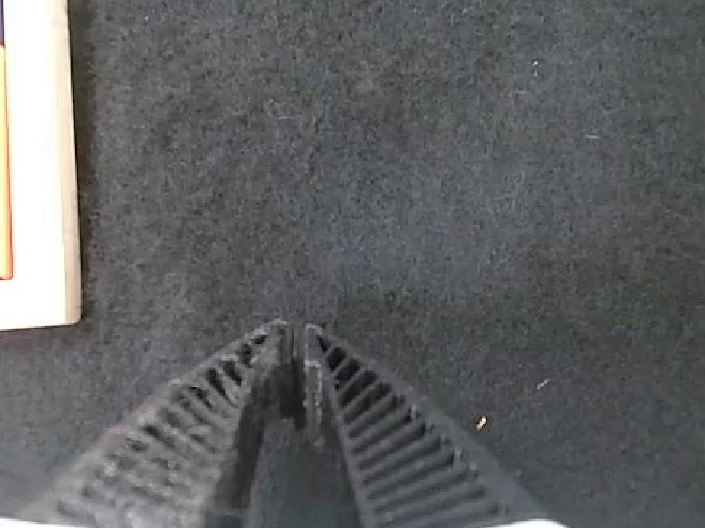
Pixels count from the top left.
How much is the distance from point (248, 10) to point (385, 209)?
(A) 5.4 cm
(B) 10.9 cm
A

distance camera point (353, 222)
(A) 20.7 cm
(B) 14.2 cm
B

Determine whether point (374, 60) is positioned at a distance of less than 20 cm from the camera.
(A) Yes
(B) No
A

